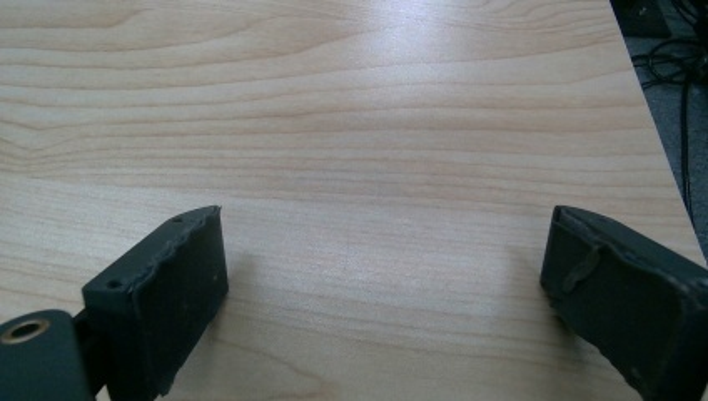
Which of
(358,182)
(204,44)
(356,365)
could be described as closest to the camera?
(356,365)

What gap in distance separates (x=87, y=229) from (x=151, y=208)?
1.9 cm

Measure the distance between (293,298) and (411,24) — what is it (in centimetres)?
12.0

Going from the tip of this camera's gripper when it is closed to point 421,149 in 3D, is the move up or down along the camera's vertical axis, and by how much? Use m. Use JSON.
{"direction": "up", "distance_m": 0.023}

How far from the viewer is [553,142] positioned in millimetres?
121

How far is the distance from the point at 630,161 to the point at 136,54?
0.187 m

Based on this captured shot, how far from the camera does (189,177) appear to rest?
118 mm

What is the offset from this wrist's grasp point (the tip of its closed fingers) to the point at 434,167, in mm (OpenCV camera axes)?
(18, -17, 5)

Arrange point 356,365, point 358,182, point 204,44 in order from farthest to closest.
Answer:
1. point 204,44
2. point 358,182
3. point 356,365

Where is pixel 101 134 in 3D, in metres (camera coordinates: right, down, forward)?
(-0.089, -0.023, 0.128)

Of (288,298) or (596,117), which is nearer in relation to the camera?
(288,298)

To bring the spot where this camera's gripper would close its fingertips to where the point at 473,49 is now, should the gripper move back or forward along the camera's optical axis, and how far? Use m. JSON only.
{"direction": "forward", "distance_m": 0.031}

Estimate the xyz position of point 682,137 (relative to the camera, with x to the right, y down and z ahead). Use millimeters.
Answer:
(745, -141, 817)

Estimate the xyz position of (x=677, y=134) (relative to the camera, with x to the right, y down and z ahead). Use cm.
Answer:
(73.4, -14.9, 81.7)

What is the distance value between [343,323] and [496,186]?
63mm

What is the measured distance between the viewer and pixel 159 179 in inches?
4.66

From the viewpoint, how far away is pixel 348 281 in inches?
3.97

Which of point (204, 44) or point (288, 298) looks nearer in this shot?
point (288, 298)

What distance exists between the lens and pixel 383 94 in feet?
0.438

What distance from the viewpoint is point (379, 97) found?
13.3 centimetres

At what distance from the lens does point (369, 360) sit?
3.61 inches

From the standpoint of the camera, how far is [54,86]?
0.457 ft

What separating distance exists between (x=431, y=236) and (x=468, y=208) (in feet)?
0.050

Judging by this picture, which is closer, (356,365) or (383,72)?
(356,365)

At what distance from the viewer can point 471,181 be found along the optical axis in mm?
115

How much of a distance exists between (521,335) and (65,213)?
139 millimetres

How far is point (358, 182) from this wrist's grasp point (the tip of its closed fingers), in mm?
14
